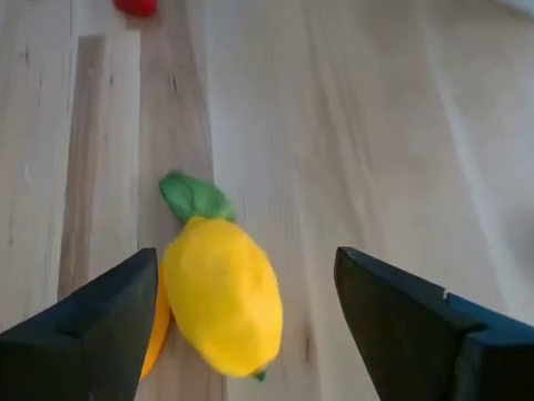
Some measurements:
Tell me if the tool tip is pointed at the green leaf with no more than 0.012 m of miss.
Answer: No
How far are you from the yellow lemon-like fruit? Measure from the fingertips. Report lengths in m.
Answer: 0.037 m
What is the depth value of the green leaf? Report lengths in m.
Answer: 0.182 m
